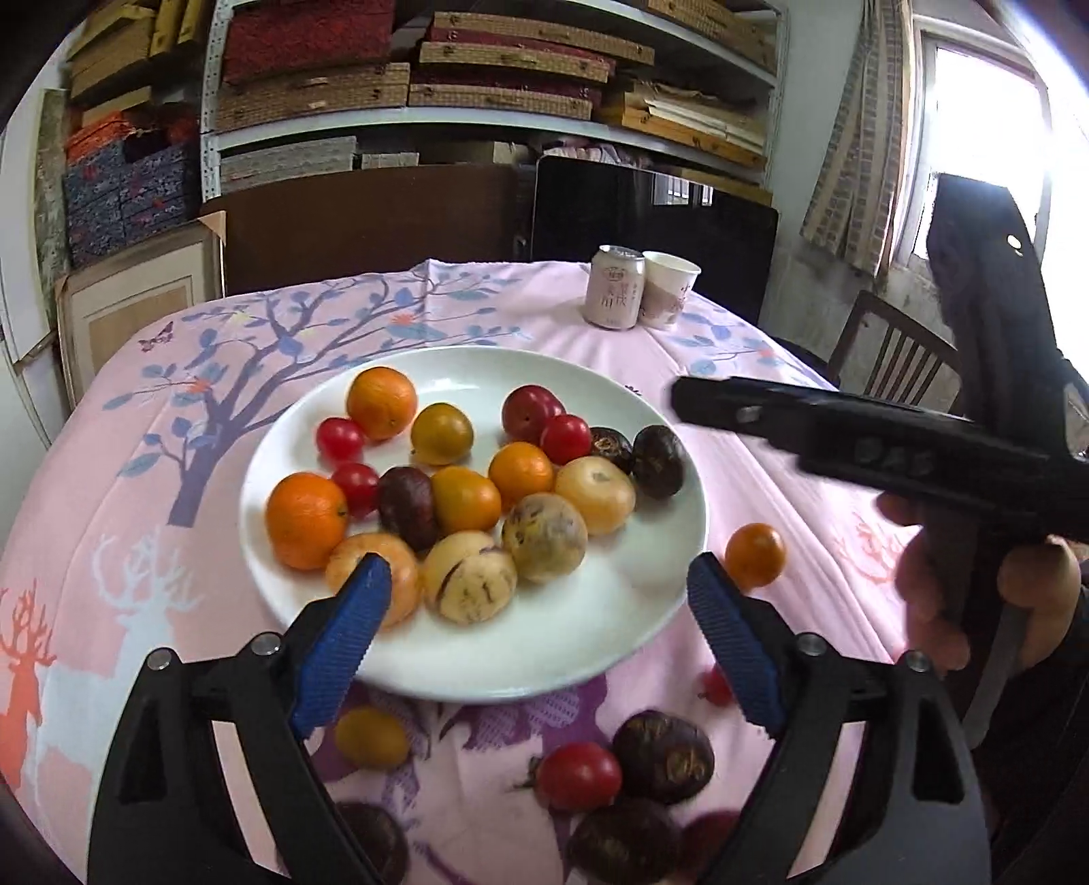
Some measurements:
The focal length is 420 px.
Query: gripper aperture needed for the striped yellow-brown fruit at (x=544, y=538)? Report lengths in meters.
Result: Probably around 0.035 m.
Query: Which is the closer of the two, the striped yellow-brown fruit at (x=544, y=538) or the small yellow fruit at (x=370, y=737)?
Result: The small yellow fruit, by the look of it.
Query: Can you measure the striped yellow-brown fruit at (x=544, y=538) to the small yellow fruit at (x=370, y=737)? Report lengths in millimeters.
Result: Just about 109 mm.
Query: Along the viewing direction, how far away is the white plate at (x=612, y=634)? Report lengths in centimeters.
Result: Depth: 16.6 cm.
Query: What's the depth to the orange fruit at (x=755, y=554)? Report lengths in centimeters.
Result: Around 19.9 cm.
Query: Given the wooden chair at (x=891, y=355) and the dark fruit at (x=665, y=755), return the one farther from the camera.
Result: I'd go with the wooden chair.
